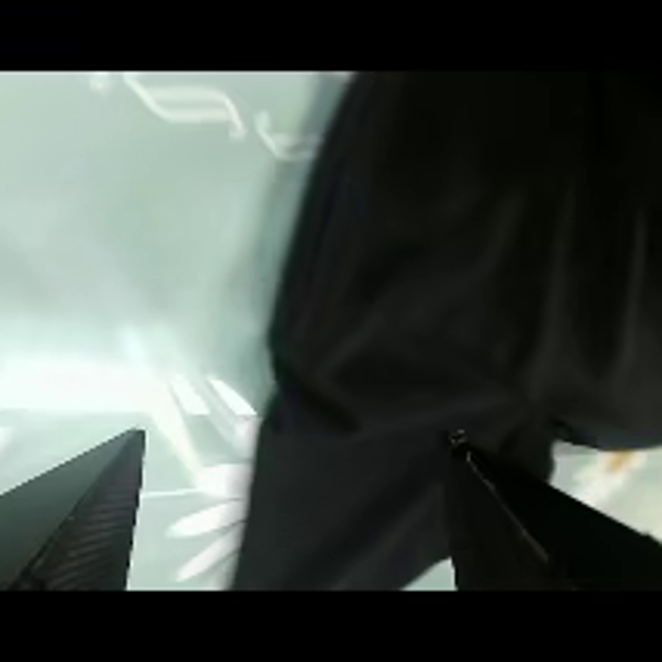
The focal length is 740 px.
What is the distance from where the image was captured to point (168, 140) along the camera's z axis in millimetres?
174

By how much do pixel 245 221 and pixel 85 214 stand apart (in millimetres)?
45

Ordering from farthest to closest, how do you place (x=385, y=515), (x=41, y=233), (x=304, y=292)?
(x=385, y=515)
(x=304, y=292)
(x=41, y=233)

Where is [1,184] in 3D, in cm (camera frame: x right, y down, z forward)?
(-6.9, -3.1, 15.3)

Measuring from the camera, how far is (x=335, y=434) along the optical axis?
28.2 centimetres

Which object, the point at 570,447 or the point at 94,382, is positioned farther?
the point at 570,447

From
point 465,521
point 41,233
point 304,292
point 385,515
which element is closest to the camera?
point 465,521

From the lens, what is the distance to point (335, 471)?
0.978 ft

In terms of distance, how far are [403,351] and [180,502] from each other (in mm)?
100

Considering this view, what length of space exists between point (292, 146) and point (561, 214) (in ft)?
0.463

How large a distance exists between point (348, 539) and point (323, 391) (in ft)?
0.297

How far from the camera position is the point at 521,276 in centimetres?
30.3

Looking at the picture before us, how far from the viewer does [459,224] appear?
25.8 cm

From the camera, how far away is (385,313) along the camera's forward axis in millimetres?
262

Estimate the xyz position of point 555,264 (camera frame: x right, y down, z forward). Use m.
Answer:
(0.093, -0.028, 0.314)

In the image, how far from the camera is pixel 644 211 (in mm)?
334

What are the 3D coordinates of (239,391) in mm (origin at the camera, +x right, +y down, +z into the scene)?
(-29, 19, 234)

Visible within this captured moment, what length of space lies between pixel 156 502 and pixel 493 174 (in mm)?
157

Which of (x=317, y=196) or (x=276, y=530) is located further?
(x=276, y=530)

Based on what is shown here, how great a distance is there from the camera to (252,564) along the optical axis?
0.297 meters

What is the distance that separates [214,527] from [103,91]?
16.5 centimetres

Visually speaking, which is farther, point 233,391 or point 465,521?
point 233,391

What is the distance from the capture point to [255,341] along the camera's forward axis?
0.742 feet
